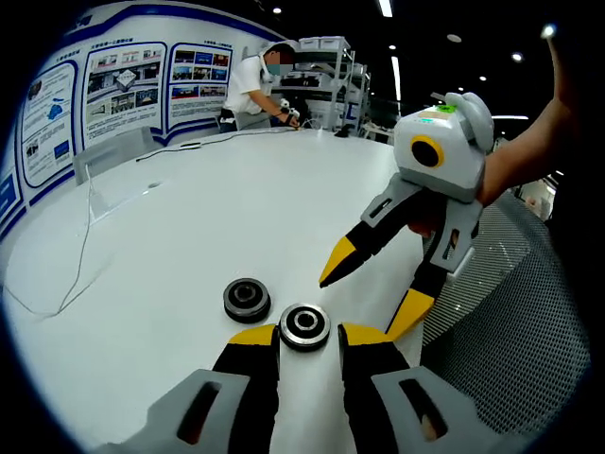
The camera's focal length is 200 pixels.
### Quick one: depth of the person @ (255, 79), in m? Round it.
1.14 metres

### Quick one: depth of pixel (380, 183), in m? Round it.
0.53 metres

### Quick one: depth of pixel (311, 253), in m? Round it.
0.25 metres

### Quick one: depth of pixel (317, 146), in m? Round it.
0.89 metres

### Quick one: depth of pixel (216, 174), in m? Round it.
0.47 metres

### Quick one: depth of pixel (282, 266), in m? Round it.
0.23 metres

